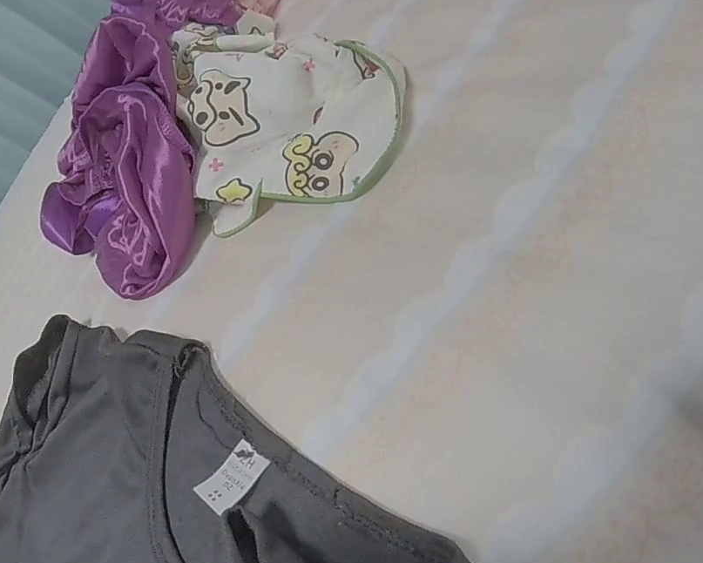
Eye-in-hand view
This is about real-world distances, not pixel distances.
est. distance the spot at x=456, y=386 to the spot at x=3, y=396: 46.3 cm
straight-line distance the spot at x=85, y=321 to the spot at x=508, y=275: 31.7 cm
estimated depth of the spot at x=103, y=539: 18.8 cm
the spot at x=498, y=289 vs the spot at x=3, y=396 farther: the spot at x=3, y=396
